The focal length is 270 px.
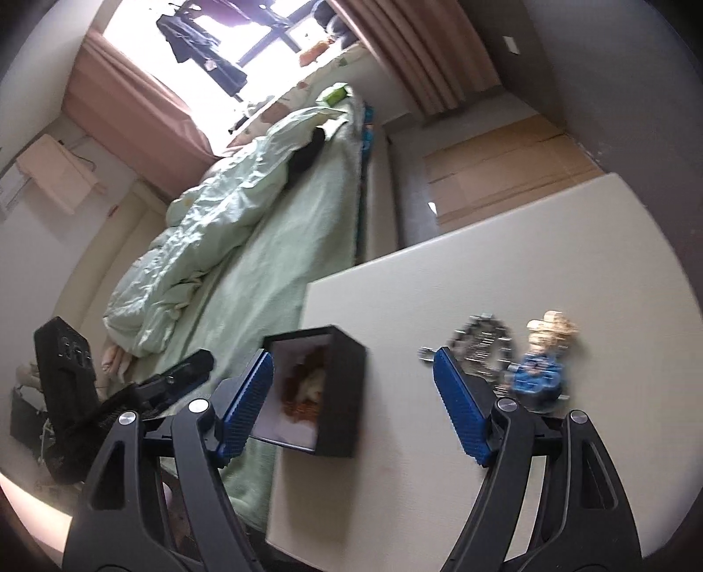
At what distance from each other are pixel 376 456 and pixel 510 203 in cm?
89.2

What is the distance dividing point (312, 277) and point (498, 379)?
322 millimetres

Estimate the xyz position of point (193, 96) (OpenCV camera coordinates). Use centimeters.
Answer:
(-132.8, -155.6, 156.8)

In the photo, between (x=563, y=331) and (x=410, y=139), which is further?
(x=410, y=139)

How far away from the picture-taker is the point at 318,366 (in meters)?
0.282

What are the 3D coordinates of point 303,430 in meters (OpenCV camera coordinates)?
(-0.051, 0.154, 0.248)

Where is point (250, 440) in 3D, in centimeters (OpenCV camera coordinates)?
(-13.4, 20.7, 29.3)

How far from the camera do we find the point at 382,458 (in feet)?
0.651

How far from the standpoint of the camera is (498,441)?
0.060 metres

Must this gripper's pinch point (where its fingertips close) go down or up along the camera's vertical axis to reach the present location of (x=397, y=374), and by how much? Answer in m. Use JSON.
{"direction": "down", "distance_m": 0.050}

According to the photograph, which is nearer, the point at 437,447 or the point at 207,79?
the point at 437,447

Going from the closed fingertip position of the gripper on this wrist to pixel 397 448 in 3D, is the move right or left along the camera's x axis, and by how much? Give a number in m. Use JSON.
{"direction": "right", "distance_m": 0.038}

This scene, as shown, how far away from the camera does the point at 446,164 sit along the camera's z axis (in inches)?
43.29

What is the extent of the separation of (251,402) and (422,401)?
16.7 cm

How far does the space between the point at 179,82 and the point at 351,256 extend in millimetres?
2288

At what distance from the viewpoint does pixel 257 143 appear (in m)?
1.126

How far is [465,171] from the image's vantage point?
0.996 meters

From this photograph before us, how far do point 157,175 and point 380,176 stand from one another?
1990mm

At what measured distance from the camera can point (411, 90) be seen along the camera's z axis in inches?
48.22

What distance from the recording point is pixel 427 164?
3.871 feet

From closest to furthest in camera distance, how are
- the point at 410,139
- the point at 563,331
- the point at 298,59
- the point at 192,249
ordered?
the point at 563,331 → the point at 192,249 → the point at 410,139 → the point at 298,59

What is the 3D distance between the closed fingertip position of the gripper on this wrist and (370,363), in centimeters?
14.4

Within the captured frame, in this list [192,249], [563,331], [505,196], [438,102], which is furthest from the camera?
[438,102]

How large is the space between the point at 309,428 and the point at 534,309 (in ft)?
0.792

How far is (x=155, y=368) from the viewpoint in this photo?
0.695 metres

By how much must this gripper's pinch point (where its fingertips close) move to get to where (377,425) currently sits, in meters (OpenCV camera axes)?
(0.022, 0.094, 0.092)

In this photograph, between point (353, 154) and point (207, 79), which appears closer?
point (353, 154)
